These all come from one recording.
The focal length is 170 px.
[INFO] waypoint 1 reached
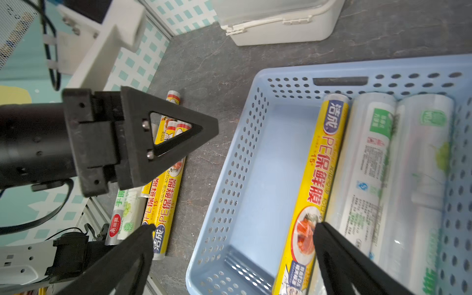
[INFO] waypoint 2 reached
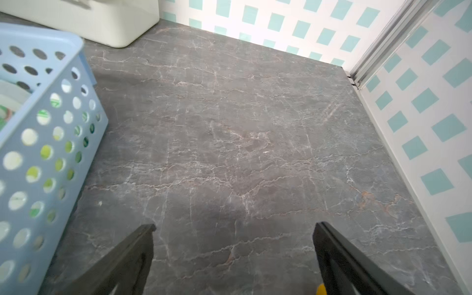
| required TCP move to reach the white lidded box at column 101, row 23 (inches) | left by 7.6, up by 5.0, forward by 8.9 |
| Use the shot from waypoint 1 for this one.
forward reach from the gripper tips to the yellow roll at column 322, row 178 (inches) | 4.9 |
